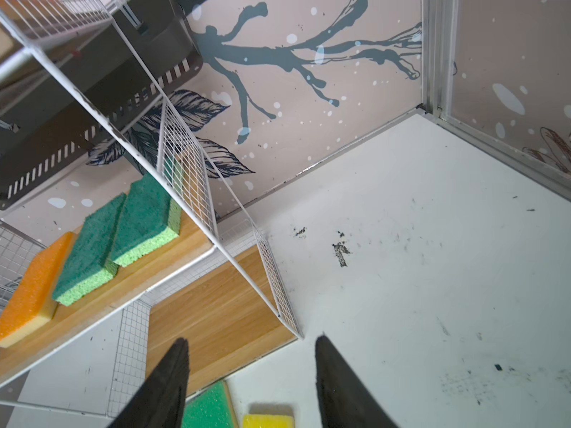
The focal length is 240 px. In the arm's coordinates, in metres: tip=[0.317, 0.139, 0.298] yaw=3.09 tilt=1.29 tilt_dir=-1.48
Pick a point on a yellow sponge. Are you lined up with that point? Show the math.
Yellow sponge: pixel (31, 306)
Where the gripper would land if lowered straight down: (358, 426)
Offset right in the image ≈ -0.266 m
Offset up in the image ≈ 0.081 m
Image right, in the arm's axes = (cos(yaw), sin(yaw)) = (cos(3.09), sin(3.09)) = (-0.999, 0.052)
Image up, in the arm's axes = (-sin(yaw), cos(yaw)) = (-0.052, -0.999)
Move = offset right · image right + offset up · image up = -0.266 · (-0.999, 0.052) + 0.081 · (-0.052, -0.999) = (0.262, -0.095) m
New position = tip + move = (0.317, 0.139) + (0.262, -0.095) = (0.579, 0.044) m
Length of the move = √(0.262² + (-0.095)²) = 0.279 m
Lined up (within 0.02 m)? 0.279 ≥ 0.02, so no
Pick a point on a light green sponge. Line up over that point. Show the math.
Light green sponge: pixel (210, 412)
Where the gripper would land if lowered straight down: (358, 426)
Offset right in the image ≈ -0.197 m
Offset up in the image ≈ 0.023 m
Image right, in the arm's axes = (cos(yaw), sin(yaw)) = (cos(3.09), sin(3.09)) = (-0.999, 0.052)
Image up, in the arm's axes = (-sin(yaw), cos(yaw)) = (-0.052, -0.999)
Move = offset right · image right + offset up · image up = -0.197 · (-0.999, 0.052) + 0.023 · (-0.052, -0.999) = (0.196, -0.033) m
New position = tip + move = (0.317, 0.139) + (0.196, -0.033) = (0.513, 0.106) m
Length of the move = √(0.196² + (-0.033)²) = 0.199 m
Already lined up (within 0.02 m)? 0.199 ≥ 0.02, so no
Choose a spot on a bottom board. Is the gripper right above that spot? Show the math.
Bottom board: pixel (217, 312)
Where the gripper would land if lowered straight down: (358, 426)
Offset right in the image ≈ -0.202 m
Offset up in the image ≈ 0.161 m
Image right, in the arm's axes = (cos(yaw), sin(yaw)) = (cos(3.09), sin(3.09)) = (-0.999, 0.052)
Image up, in the arm's axes = (-sin(yaw), cos(yaw)) = (-0.052, -0.999)
Move = offset right · image right + offset up · image up = -0.202 · (-0.999, 0.052) + 0.161 · (-0.052, -0.999) = (0.193, -0.171) m
New position = tip + move = (0.317, 0.139) + (0.193, -0.171) = (0.510, -0.032) m
Length of the move = √(0.193² + (-0.171)²) = 0.258 m
Lined up (within 0.02 m)? 0.258 ≥ 0.02, so no
